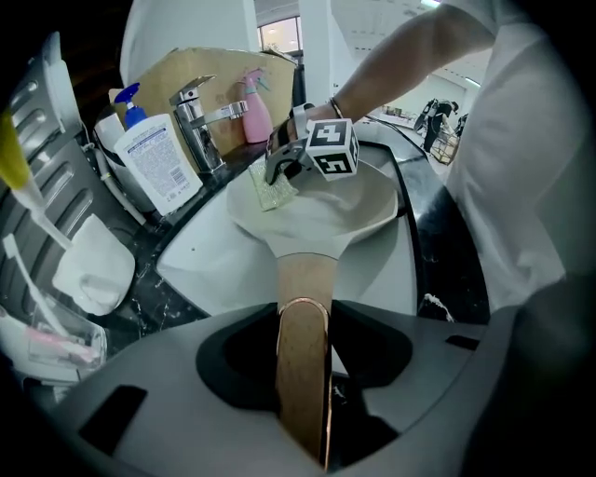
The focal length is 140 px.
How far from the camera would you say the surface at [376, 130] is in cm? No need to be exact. 41 centimeters
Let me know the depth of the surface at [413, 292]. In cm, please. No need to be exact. 11 centimeters
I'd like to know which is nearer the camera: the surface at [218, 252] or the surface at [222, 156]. the surface at [218, 252]
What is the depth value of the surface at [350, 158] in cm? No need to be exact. 18 centimeters
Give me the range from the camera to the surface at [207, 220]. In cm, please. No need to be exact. 21 centimeters
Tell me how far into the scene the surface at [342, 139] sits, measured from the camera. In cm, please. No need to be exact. 17 centimeters
